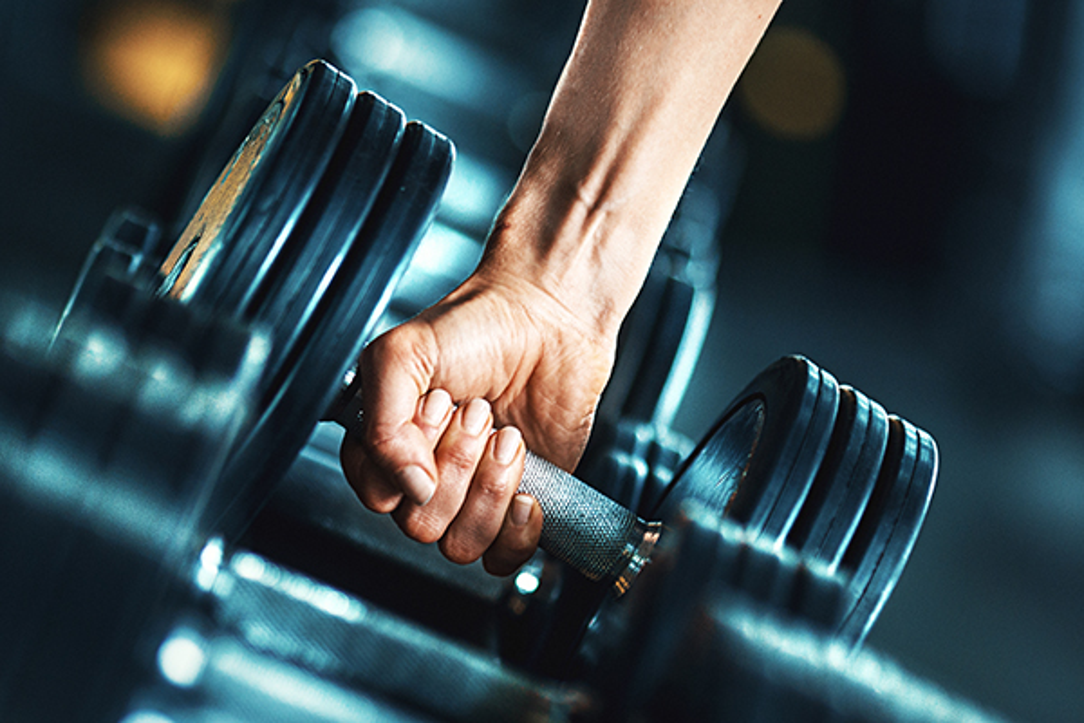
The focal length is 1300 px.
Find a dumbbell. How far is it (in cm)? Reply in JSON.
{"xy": [333, 295], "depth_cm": 51.2}
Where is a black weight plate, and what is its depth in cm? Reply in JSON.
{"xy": [340, 319], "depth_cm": 51.0}
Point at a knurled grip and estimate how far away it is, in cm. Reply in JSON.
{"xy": [564, 512], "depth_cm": 55.6}
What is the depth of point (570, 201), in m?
0.684
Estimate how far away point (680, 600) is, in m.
0.387
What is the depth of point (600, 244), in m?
0.685
